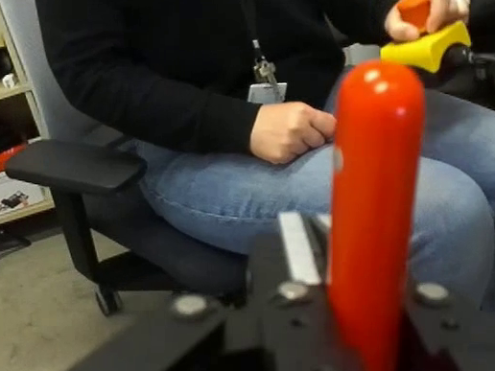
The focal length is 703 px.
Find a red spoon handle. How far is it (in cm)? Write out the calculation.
Pixel: (376, 198)
Edges: (329, 234), (410, 239)
Size in the image = √((410 - 329)² + (239 - 234)²) = 81 px
Real size ≈ 1.3 cm
Distance = focal length × real size / size in the image = 703 × 1.3 / 81 = 11.3 cm
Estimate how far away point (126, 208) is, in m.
1.14
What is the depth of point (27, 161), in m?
1.15
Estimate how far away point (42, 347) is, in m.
1.73
